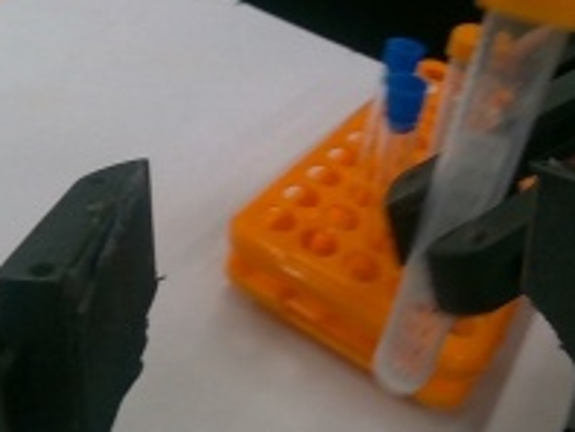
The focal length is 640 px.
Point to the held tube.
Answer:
[477, 153]

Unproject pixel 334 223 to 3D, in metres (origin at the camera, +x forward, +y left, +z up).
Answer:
(0.305, -0.022, -0.003)

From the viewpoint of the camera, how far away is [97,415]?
8.0cm

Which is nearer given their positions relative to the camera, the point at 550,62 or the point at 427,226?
the point at 550,62

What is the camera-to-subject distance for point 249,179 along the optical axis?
39.0cm

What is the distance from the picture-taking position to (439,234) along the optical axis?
146 mm

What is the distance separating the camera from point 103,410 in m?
0.081

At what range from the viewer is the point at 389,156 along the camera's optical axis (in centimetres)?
25.8

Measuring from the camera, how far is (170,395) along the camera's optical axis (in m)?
0.270

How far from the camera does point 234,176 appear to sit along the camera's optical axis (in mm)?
389

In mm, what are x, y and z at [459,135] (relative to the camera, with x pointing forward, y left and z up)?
(139, -38, 18)

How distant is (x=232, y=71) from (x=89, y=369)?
42.8cm

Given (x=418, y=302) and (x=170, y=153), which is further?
(x=170, y=153)

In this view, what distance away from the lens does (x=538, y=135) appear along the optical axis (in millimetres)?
171

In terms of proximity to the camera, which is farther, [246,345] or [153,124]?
[153,124]

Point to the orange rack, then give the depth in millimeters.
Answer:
[316,240], 293 millimeters

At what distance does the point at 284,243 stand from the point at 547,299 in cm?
18.7

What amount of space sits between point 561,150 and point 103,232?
0.140 metres

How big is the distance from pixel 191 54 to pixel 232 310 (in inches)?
10.11
